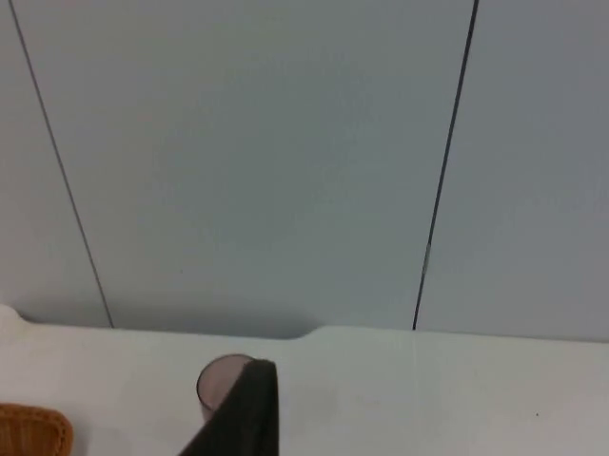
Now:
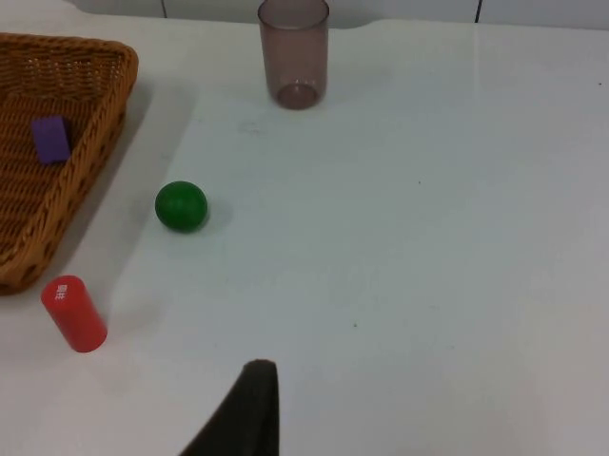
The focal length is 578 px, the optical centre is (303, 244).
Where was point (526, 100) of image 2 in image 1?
[467, 438]
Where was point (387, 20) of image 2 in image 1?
[328, 327]
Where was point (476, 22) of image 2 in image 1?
[414, 329]
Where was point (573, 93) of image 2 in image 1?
[511, 428]
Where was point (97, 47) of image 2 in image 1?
[31, 418]
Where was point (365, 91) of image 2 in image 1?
[309, 428]
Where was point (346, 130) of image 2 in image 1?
out of view
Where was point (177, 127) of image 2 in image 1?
out of view
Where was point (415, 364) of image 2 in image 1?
out of view
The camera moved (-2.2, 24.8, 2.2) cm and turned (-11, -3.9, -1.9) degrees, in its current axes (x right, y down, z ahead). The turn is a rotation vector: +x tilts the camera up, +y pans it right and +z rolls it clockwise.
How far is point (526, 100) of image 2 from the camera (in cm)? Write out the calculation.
In image 1: (467, 438)
Lens distortion: small
Without the rotation = (467, 438) rotated by (11, 3.9, 1.9) degrees = (497, 329)
Disparity in y = 329 - 100 = 229 px
Pixels from centre = 329 - 244 = 85 px
Depth = (focal length * move down - pixels from centre * move ahead) / disparity = (578 * 24.8 - 85 * 2.2) / 229 = (14334.4 - 187) / 229 = 14147.4 / 229 = 61.8 cm
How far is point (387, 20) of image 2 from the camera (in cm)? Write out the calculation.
In image 1: (328, 327)
Lens distortion: small
Without the rotation = (328, 327) rotated by (11, 3.9, 1.9) degrees = (366, 217)
Disparity in y = 217 - 20 = 197 px
Pixels from centre = 217 - 244 = -27 px
Depth = (focal length * move down - pixels from centre * move ahead) / disparity = (578 * 24.8 - (-27) * 2.2) / 197 = (14334.4 - (-59.4)) / 197 = 14393.8 / 197 = 73.1 cm
